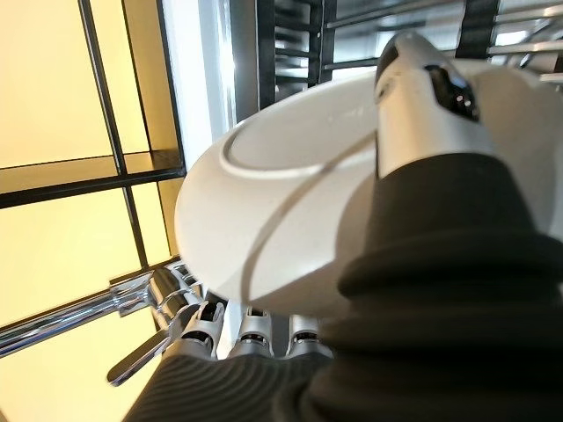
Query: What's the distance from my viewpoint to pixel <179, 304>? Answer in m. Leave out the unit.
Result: 0.269
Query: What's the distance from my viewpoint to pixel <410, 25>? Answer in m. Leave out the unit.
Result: 0.193
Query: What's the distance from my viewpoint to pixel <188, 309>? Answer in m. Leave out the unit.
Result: 0.266
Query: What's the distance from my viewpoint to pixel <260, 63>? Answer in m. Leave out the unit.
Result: 0.218
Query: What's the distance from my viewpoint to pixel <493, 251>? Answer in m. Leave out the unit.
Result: 0.046
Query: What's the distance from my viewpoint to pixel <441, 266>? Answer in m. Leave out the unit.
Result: 0.048
